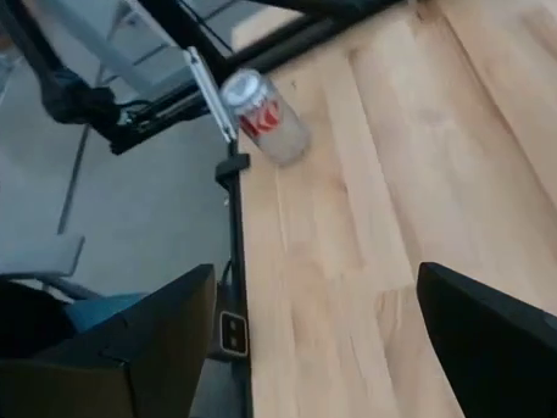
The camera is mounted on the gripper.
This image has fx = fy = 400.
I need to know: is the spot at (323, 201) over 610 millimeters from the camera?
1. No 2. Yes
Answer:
1
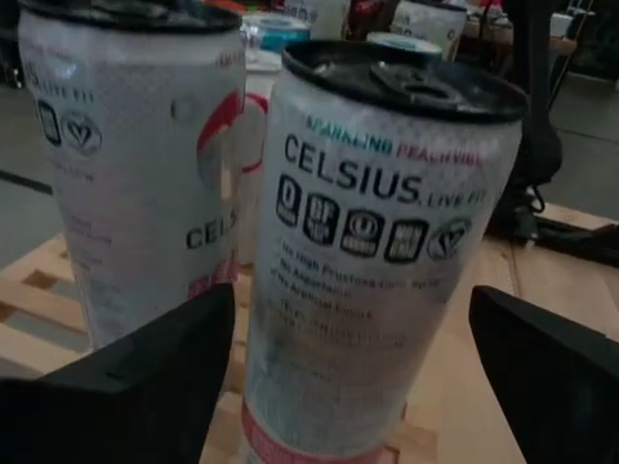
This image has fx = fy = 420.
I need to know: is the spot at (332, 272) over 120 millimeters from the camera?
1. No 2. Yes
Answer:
1
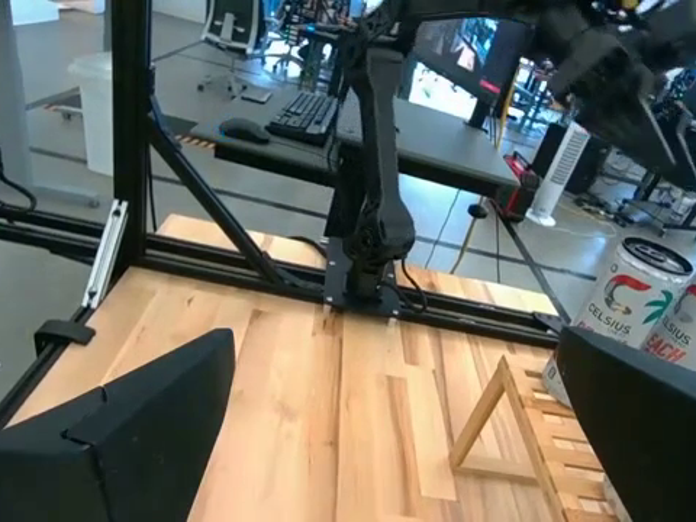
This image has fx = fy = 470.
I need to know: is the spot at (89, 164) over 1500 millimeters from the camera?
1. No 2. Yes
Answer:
2
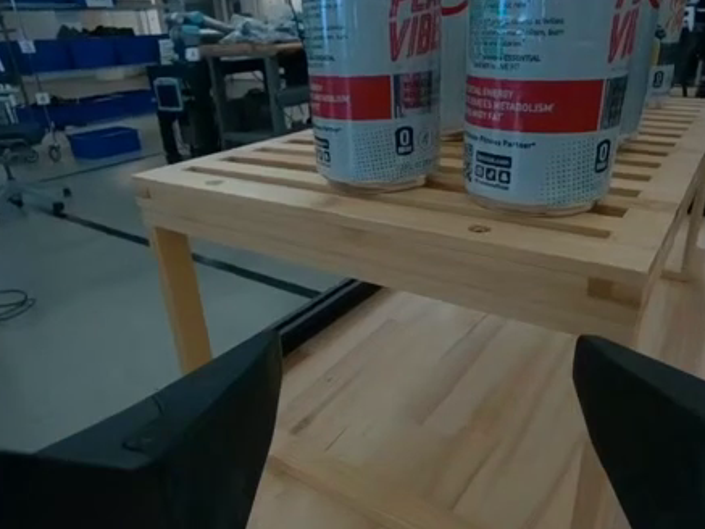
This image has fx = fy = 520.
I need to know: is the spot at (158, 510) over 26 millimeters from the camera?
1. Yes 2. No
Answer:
1
